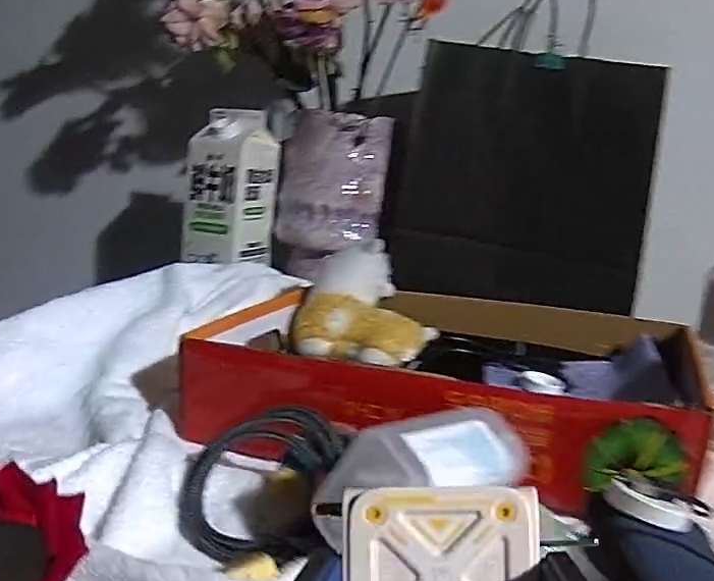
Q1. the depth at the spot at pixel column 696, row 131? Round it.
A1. 0.74 m.

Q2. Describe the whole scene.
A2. A long red box with a tan and white plush toy and other items in it sits among white fabric, a coiled dark cable and a translucent plastic container. Behind it are a milk carton, a shiny pinkish vase of flowers and a large black paper bag against a pale wall. A cream-coloured square object is close to the camera at the bottom.

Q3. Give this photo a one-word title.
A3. Clutter

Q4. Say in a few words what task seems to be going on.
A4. Possibly sorting or picking up cluttered items

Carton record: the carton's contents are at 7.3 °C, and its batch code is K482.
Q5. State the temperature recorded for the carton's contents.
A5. 7.3 °C

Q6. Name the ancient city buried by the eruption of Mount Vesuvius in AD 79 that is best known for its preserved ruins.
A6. Pompeii

